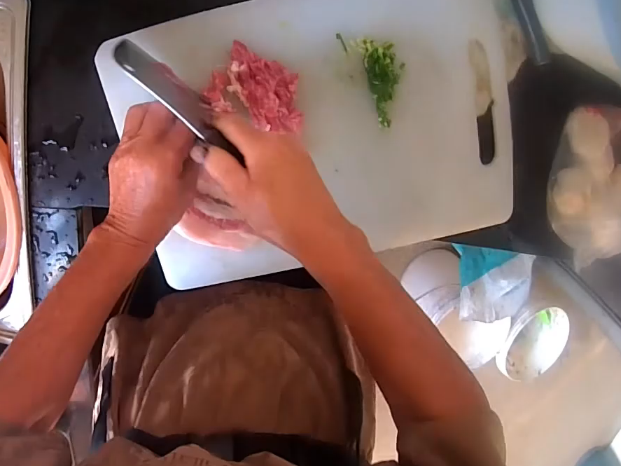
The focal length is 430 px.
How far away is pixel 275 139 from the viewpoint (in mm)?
327

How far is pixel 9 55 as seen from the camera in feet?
1.139

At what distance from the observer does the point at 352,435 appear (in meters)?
0.405

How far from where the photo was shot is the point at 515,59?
44.5 cm

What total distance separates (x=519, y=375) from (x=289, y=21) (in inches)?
54.79

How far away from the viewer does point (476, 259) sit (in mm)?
941

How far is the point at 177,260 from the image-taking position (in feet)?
1.539

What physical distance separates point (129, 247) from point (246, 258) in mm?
159

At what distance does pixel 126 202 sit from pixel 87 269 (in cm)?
6.9

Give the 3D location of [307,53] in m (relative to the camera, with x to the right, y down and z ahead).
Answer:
(0.006, -0.177, 0.406)

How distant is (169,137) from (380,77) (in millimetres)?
218

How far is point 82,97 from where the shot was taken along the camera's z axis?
1.269 ft

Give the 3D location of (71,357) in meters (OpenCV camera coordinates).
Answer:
(-0.190, 0.104, 0.301)

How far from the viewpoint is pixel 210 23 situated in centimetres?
37.9

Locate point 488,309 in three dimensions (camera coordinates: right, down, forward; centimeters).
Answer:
(43.6, 16.7, 95.5)

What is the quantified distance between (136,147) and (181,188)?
5.5 cm

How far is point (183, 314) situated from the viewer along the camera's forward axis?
0.499m
